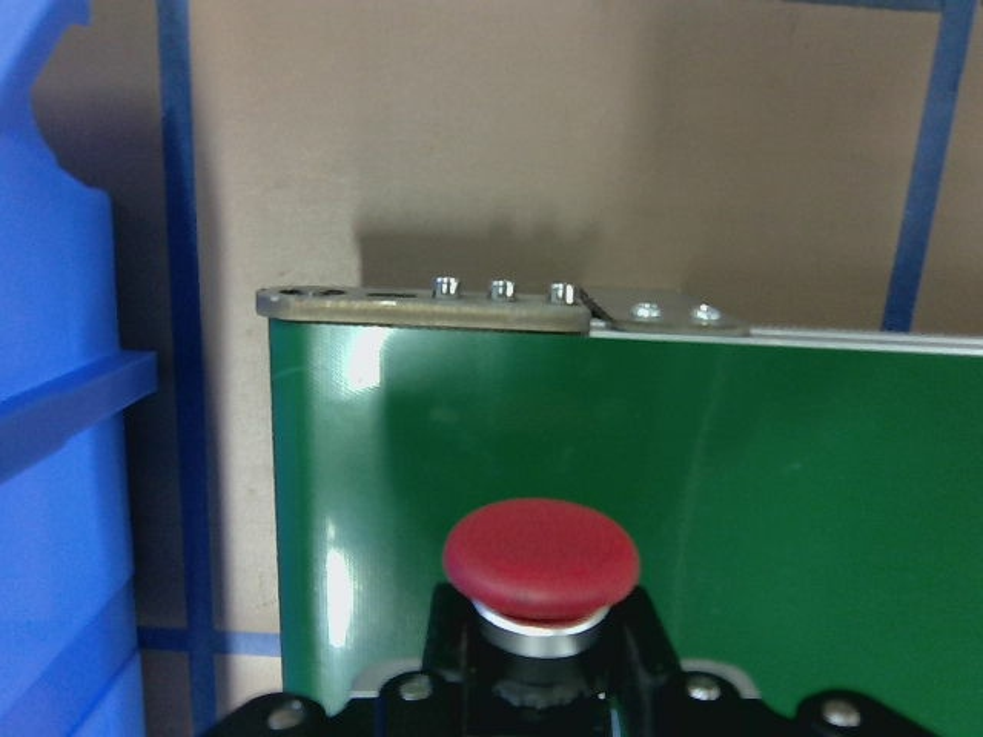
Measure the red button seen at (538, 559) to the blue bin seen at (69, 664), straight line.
7in
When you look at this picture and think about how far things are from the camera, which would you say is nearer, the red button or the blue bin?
The red button
